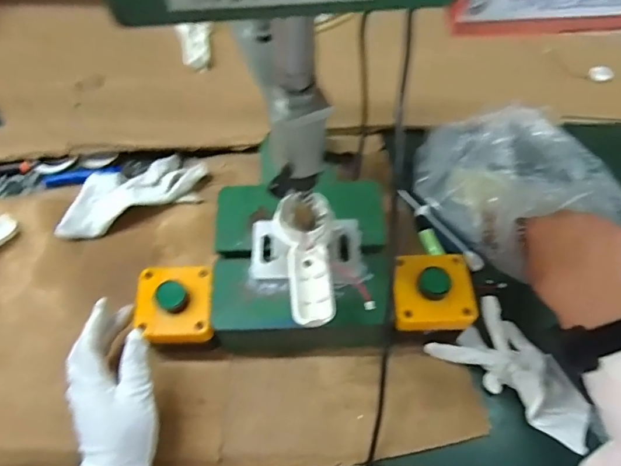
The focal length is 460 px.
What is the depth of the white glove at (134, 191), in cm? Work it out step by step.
Endpoints: (56, 226), (209, 171)
Actual size ≈ 17.8 cm
Apparent size = √((209 - 56)² + (226 - 171)²) = 163 px
Distance from the camera = focal length × actual size / apparent size = 460 × 17.8 / 163 = 50.2 cm
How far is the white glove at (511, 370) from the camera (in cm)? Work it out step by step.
Endpoints: (426, 343), (585, 453)
Actual size ≈ 17.4 cm
Apparent size = √((585 - 426)² + (453 - 343)²) = 193 px
Distance from the camera = focal length × actual size / apparent size = 460 × 17.4 / 193 = 41.5 cm
